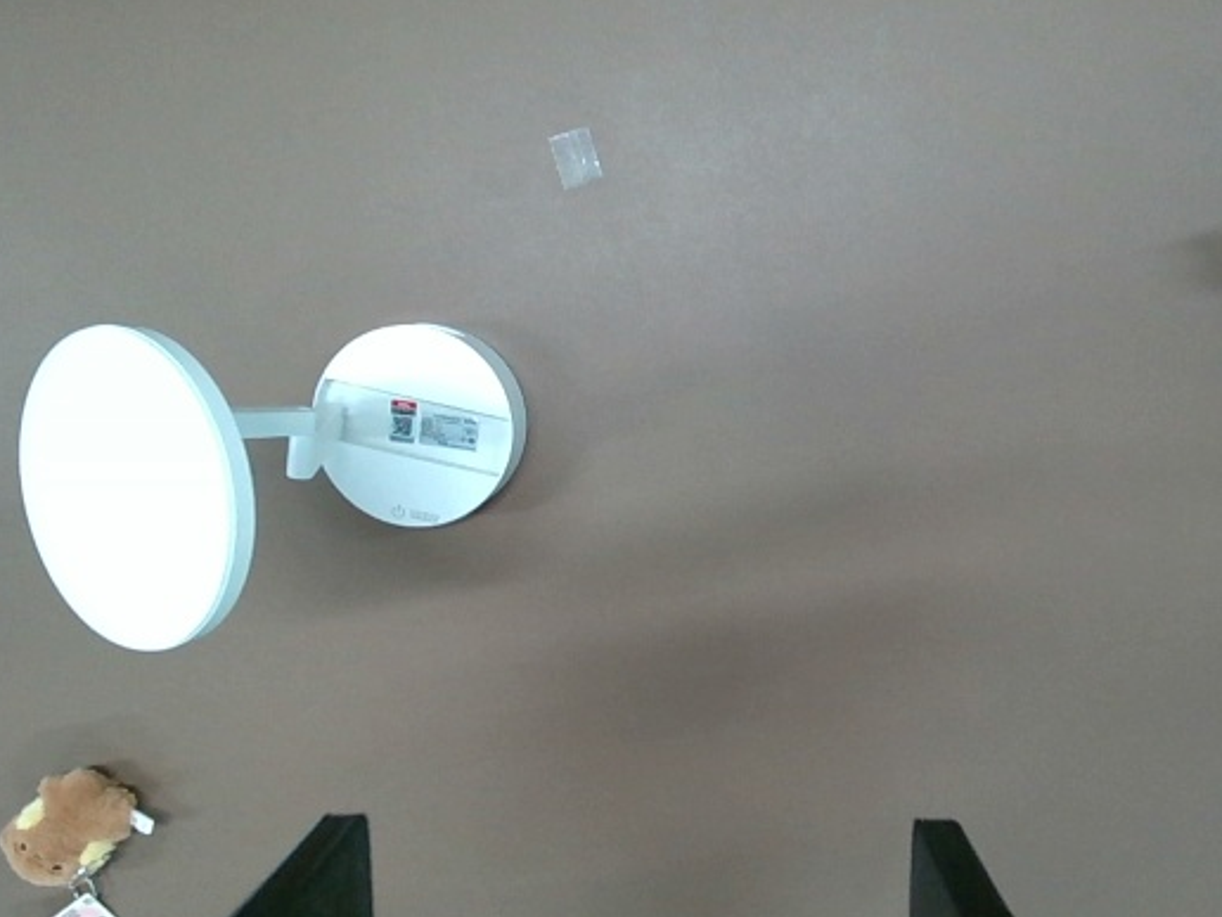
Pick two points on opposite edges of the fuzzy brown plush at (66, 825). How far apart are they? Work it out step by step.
True span ≈ 5.8 cm
Opposite edges: (36, 798), (105, 860)
Span in the image = sqrt((105 - 36)^2 + (860 - 798)^2) = 93 px
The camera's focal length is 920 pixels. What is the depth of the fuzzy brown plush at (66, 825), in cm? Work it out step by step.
Distance from the camera = focal length * true span / span in the image = 920 * 5.8 / 93 = 57.4 cm
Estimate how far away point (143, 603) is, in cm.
33.1
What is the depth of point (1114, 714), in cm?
58.3
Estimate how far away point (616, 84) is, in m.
0.52
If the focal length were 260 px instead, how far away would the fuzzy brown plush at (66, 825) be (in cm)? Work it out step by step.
Distance from the camera = focal length * true span / span in the image = 260 * 5.8 / 93 = 16.2 cm
